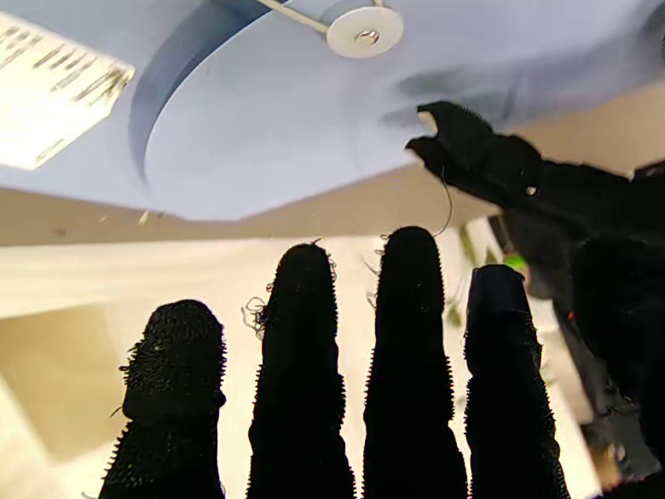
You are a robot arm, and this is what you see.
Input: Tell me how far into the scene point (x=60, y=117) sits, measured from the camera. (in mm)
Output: 186 millimeters.
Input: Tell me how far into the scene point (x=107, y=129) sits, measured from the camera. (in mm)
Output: 202 millimeters.
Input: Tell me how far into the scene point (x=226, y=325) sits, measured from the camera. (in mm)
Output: 508 millimeters.
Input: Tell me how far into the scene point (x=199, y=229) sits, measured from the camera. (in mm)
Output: 467 millimeters.
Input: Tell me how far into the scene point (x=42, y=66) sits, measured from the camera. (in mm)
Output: 159 millimeters.
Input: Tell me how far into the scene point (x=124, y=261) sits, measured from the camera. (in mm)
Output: 461 millimeters.
